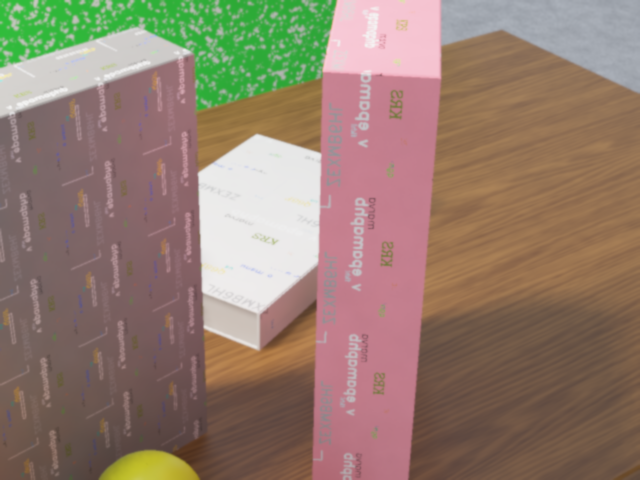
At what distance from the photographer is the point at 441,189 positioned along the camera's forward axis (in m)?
1.082

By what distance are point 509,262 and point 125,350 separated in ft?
1.274

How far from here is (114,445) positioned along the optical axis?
73.1 centimetres

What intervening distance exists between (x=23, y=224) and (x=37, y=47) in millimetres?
660

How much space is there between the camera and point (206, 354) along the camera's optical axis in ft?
2.837

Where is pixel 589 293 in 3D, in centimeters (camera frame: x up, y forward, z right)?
(-4.2, 94.4, 21.3)

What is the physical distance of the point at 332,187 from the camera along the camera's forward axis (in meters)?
0.583

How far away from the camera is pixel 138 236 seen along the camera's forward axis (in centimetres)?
67.5

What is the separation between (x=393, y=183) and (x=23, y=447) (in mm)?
268

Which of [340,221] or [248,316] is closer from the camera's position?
[340,221]

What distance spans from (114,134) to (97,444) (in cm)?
20.1

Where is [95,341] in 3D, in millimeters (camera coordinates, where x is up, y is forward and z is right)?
(-58, 684, -129)

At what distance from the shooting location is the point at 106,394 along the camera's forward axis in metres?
0.708

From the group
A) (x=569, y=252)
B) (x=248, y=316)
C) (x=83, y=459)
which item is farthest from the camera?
(x=569, y=252)

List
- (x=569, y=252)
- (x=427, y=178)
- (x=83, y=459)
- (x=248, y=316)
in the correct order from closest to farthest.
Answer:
(x=427, y=178) → (x=83, y=459) → (x=248, y=316) → (x=569, y=252)

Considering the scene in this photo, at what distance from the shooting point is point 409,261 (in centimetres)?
60.1

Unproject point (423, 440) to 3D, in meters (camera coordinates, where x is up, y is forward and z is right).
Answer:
(-0.133, 0.790, 0.068)

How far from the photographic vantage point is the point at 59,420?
68.9cm

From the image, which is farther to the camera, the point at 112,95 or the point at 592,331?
the point at 592,331

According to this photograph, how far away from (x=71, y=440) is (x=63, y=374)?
4.9 cm

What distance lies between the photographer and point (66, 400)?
0.686 meters

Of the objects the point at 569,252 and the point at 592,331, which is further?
the point at 569,252

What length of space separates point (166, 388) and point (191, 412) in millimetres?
35
